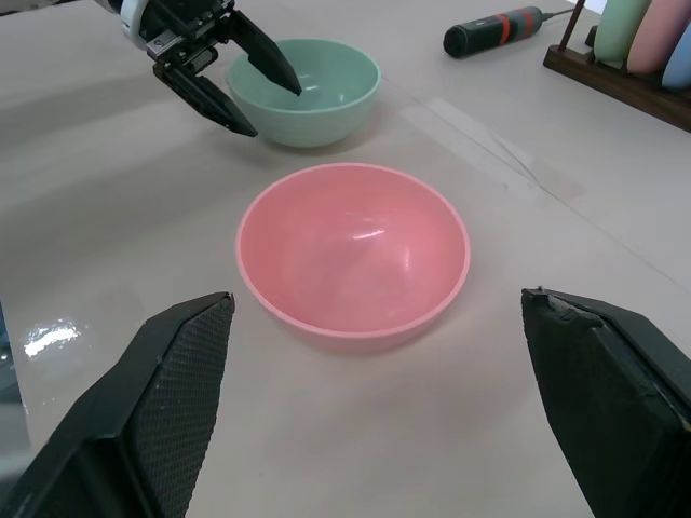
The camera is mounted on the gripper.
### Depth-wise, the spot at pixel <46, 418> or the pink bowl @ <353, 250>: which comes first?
The spot at pixel <46, 418>

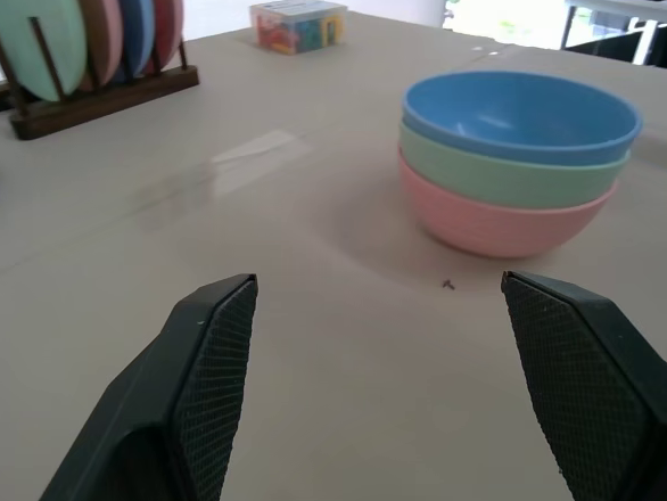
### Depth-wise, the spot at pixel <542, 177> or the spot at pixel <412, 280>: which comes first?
The spot at pixel <542, 177>

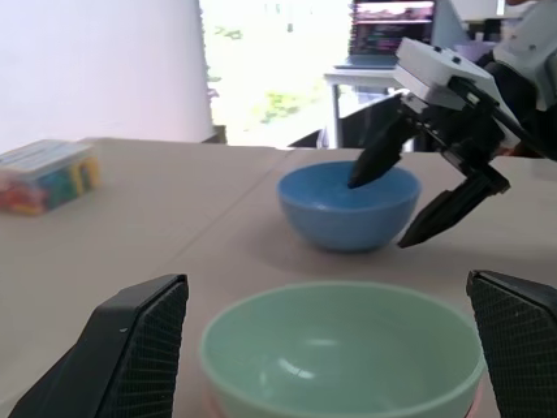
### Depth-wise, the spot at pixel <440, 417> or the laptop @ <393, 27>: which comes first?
The spot at pixel <440, 417>

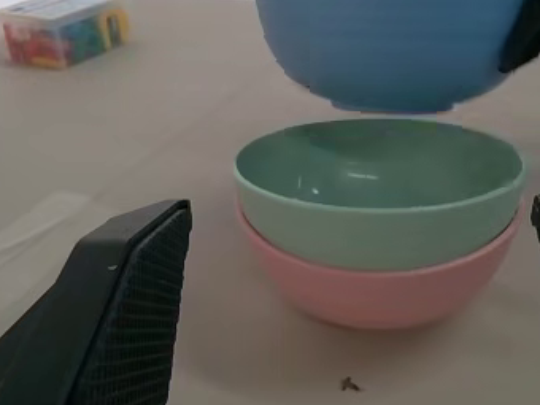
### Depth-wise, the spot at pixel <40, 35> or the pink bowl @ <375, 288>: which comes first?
The pink bowl @ <375, 288>

